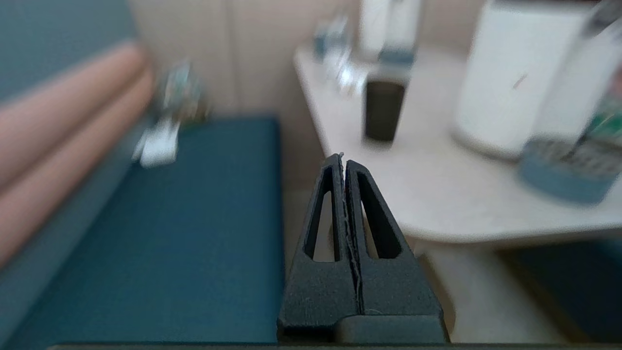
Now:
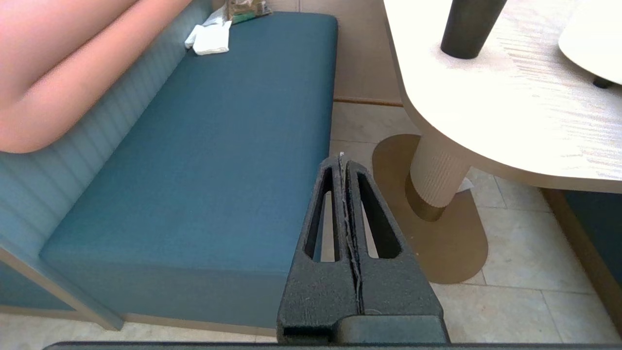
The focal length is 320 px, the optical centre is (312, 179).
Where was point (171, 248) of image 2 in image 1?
out of view
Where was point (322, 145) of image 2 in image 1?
[275, 236]
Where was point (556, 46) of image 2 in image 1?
[448, 130]
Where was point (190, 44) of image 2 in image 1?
[137, 158]
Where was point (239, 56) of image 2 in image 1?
[188, 163]
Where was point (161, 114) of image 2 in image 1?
[108, 230]
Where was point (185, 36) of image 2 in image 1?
[132, 151]
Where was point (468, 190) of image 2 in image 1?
[423, 254]
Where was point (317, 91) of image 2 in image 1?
[264, 186]
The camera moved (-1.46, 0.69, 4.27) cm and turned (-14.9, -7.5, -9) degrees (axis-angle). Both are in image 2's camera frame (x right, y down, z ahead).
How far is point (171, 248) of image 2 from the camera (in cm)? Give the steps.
Match in image 1: out of view, so can't triangulate
Estimated depth ≈ 56.3 cm
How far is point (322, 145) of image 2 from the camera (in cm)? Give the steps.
Match in image 1: (275, 236)
Lens distortion: small
With the camera's turn undone = (275, 236) rotated by (14.9, 7.5, 9) degrees = (315, 149)
Parallax in x = 315 − 322 = -7 px, too small to triangulate
Estimated depth ≈ 78.7 cm
